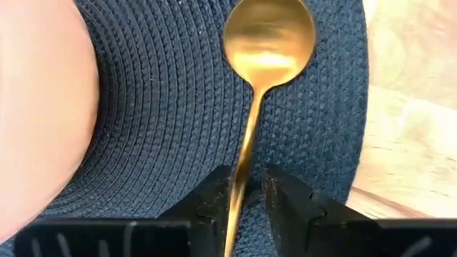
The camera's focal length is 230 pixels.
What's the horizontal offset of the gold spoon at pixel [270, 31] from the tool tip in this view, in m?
About 0.010 m to the right, I think.
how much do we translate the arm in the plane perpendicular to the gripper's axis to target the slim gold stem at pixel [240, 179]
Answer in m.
Needs 0.004 m to the left and 0.008 m down to point at the slim gold stem at pixel [240, 179].
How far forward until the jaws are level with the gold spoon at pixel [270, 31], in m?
0.022 m along the approach axis.
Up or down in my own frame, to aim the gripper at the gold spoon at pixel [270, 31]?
To aim directly at the gold spoon at pixel [270, 31], the end effector must shift, in its own frame, up.
